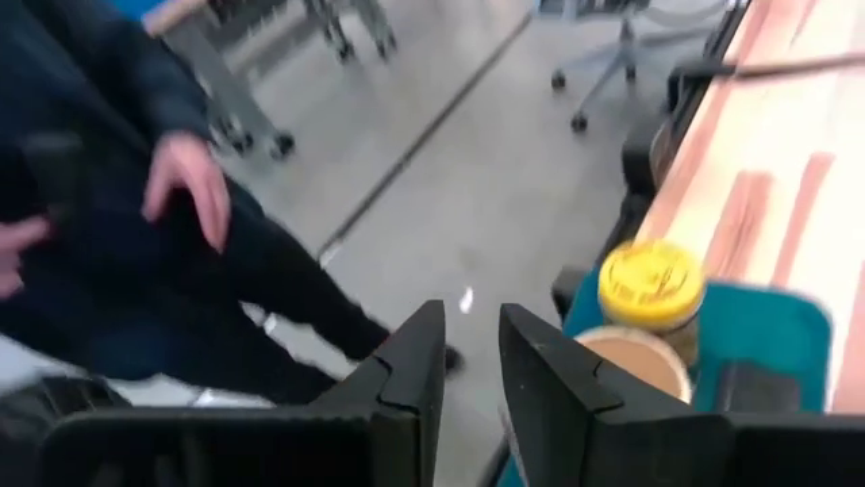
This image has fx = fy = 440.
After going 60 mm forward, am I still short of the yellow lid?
Yes.
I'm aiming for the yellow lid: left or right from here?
Right.
